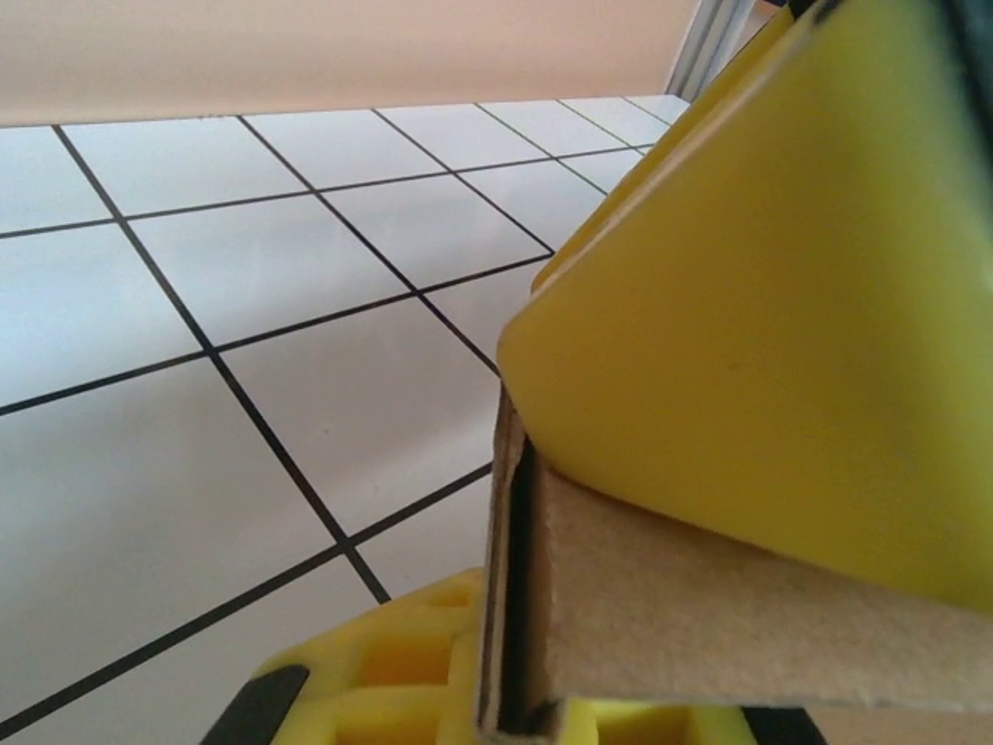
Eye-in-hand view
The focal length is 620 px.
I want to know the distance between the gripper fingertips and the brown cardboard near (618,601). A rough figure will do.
5 cm

